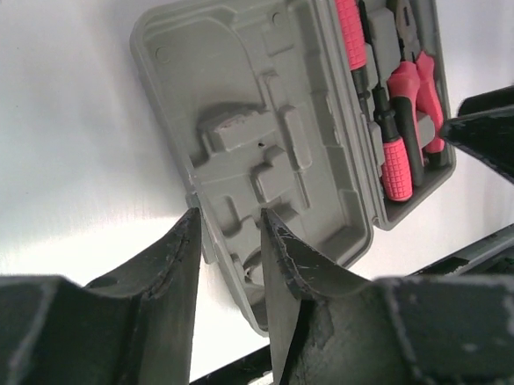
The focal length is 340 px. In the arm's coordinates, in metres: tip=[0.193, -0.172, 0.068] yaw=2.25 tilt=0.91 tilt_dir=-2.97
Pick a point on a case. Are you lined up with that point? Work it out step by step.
Case: pixel (243, 64)
Going straight down, the gripper lands at: (185, 200)
Error right in the picture: about 0.043 m
Error up in the picture: about 0.079 m
Picture right, in the arm's axes = (cos(yaw), sin(yaw)) = (cos(2.25), sin(2.25)) = (-0.628, 0.778)
Picture up, in the arm's axes = (-sin(yaw), cos(yaw)) = (-0.778, -0.628)
Move = error right * picture right + error up * picture up = 0.043 * (-0.628, 0.778) + 0.079 * (-0.778, -0.628) = (-0.088, -0.016) m
Goal = tip + move = (0.193, -0.172) + (-0.088, -0.016) = (0.105, -0.188) m
Distance to move = sqrt((-0.088)^2 + (-0.016)^2) = 0.089 m
Lined up (within 0.02 m)? 0.089 >= 0.02, so no
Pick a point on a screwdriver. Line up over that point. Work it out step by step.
Screwdriver: pixel (347, 10)
Going straight down, the gripper lands at: (185, 200)
Error right in the picture: about 0.111 m
Error up in the picture: about 0.116 m
Picture right, in the arm's axes = (cos(yaw), sin(yaw)) = (cos(2.25), sin(2.25)) = (-0.628, 0.778)
Picture up, in the arm's axes = (-sin(yaw), cos(yaw)) = (-0.778, -0.628)
Move = error right * picture right + error up * picture up = 0.111 * (-0.628, 0.778) + 0.116 * (-0.778, -0.628) = (-0.160, 0.014) m
Goal = tip + move = (0.193, -0.172) + (-0.160, 0.014) = (0.033, -0.158) m
Distance to move = sqrt((-0.160)^2 + 0.014^2) = 0.161 m
Lined up already (within 0.02 m)? 0.161 >= 0.02, so no
